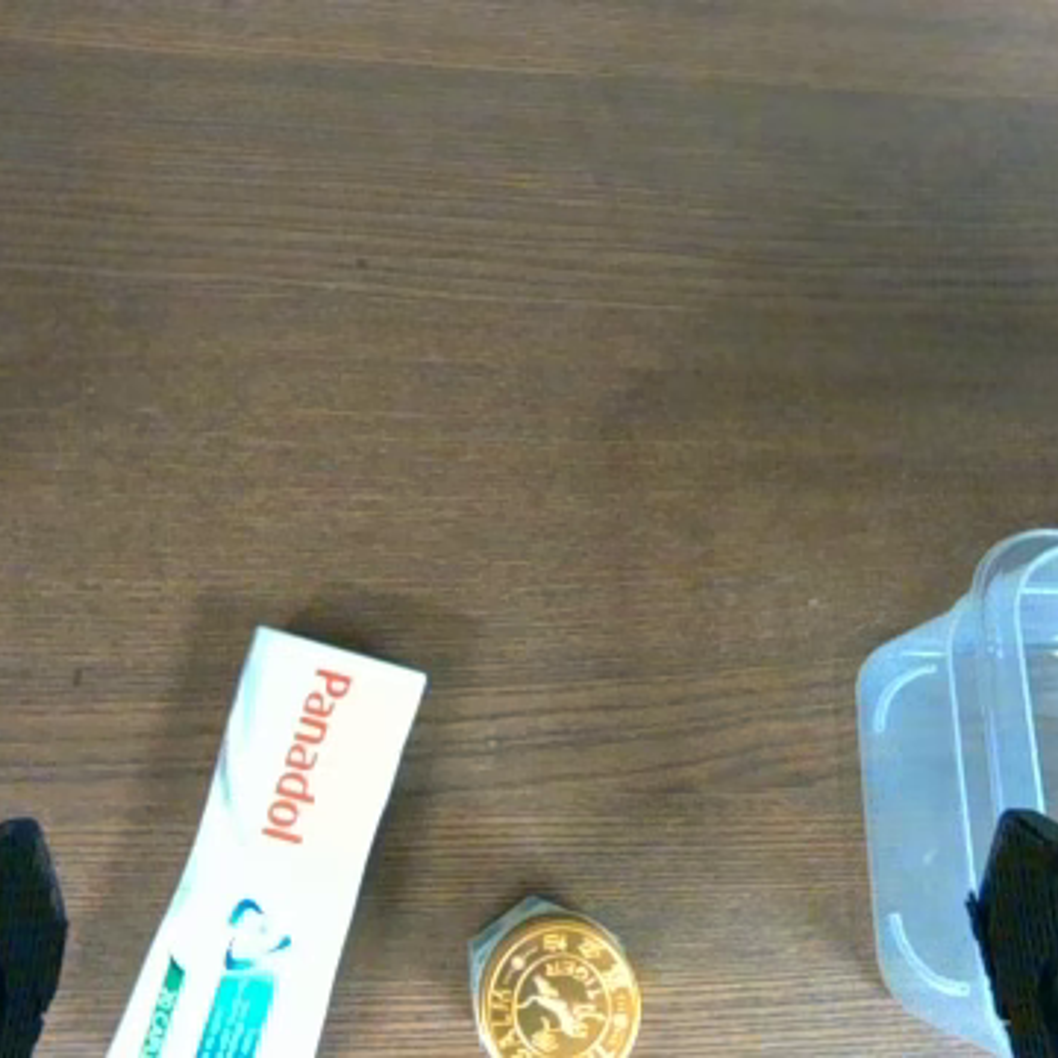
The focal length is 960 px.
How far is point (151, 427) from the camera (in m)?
0.32
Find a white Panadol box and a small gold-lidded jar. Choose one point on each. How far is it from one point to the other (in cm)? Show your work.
White Panadol box: pixel (227, 1000), depth ~ 23.8 cm
Small gold-lidded jar: pixel (548, 968), depth ~ 23.0 cm
Offset across the image ~ 8.1 cm
Depth offset = 23.8 - 23.0 = 0.8 cm
Distance = sqrt(offset across the image**2 + depth offset**2) = sqrt(8.1**2 + 0.8**2) = 8.1 cm
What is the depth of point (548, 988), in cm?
22.8
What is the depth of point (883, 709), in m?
0.31
